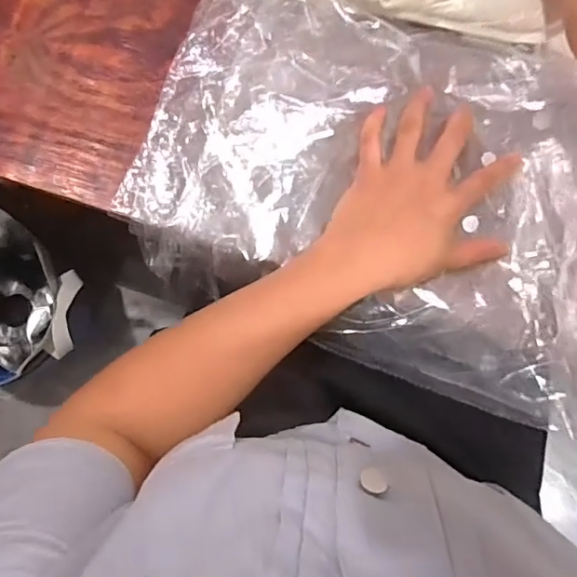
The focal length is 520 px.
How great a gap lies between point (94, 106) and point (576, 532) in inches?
50.10

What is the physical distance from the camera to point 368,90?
0.432m

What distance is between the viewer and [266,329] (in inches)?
14.70

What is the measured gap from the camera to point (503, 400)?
17.04 inches

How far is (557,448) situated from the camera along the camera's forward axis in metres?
1.253

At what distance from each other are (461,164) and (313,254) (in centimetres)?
15.2

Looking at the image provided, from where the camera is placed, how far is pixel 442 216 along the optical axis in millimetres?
407

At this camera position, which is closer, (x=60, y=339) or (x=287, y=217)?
(x=287, y=217)

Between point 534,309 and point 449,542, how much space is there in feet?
0.771

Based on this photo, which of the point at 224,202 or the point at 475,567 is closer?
the point at 475,567

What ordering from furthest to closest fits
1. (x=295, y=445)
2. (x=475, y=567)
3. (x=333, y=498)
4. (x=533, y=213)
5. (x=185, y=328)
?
(x=533, y=213) > (x=185, y=328) > (x=295, y=445) > (x=333, y=498) > (x=475, y=567)

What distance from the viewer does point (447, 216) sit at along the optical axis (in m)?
0.409

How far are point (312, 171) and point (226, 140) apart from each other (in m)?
0.072

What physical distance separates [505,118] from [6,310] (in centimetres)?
84.3

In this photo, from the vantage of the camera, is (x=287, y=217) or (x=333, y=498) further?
(x=287, y=217)

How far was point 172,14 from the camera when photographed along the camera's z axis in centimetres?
42.2

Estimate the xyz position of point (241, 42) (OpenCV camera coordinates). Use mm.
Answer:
(-40, -194, 407)

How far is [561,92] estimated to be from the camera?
0.455m

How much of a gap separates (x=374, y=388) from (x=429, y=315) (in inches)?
3.91

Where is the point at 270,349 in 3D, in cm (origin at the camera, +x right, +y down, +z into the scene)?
(-1.6, 4.4, 37.6)

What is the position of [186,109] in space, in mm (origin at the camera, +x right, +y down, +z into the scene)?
(-84, -145, 409)

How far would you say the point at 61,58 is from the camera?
404 mm

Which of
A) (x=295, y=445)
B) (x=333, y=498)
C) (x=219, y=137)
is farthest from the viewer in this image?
(x=219, y=137)
